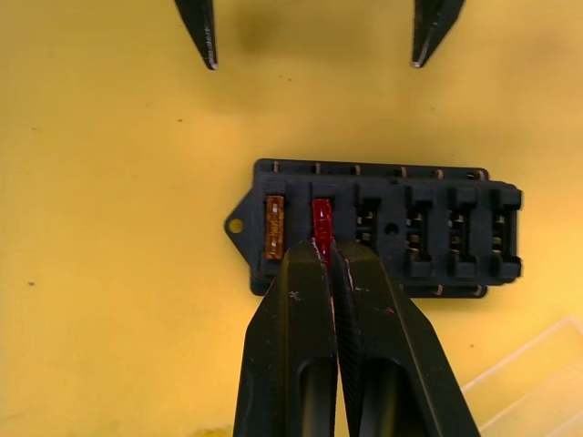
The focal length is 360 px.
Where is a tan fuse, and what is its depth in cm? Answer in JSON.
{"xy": [273, 226], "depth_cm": 10.8}
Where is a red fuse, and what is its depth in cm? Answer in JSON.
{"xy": [322, 224], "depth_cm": 10.6}
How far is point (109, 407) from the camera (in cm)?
12.7
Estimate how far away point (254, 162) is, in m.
0.14
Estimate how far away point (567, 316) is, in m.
0.14
